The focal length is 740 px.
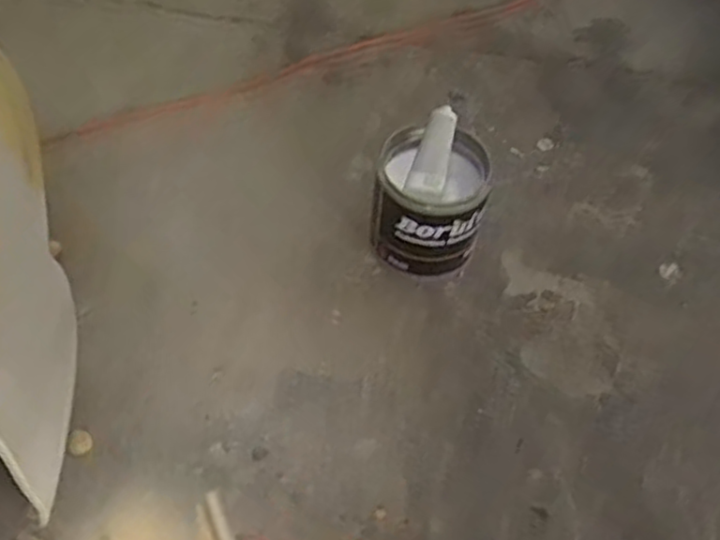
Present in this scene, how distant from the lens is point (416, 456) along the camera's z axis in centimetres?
86.9

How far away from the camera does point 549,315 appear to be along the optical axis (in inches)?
39.65

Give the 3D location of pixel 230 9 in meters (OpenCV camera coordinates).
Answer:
(-0.259, -0.519, 1.486)

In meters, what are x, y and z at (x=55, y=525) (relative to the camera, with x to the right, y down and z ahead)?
(-0.326, 0.274, 0.798)

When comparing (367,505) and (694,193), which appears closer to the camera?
(367,505)

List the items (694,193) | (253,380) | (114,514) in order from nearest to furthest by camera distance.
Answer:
(114,514) → (253,380) → (694,193)

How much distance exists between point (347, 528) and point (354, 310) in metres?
0.282

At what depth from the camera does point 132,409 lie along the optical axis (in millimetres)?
894

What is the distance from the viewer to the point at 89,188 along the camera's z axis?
110.0 centimetres

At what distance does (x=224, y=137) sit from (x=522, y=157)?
0.478 meters

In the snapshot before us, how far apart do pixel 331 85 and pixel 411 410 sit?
61.3cm

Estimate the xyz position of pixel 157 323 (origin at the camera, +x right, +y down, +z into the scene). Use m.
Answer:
(-0.263, 0.070, 0.966)

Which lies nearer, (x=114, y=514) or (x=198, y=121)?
(x=114, y=514)

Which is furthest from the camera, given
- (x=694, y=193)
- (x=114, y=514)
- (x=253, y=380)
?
(x=694, y=193)

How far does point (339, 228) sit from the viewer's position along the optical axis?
3.524ft

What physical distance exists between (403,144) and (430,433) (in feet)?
1.237

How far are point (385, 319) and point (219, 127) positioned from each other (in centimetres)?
42.6

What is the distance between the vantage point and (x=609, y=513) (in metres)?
0.845

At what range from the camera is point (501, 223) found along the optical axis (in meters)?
1.123

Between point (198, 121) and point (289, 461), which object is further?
point (198, 121)

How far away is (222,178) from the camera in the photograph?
118.9cm

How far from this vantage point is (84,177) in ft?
3.596

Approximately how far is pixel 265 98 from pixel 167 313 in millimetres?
425
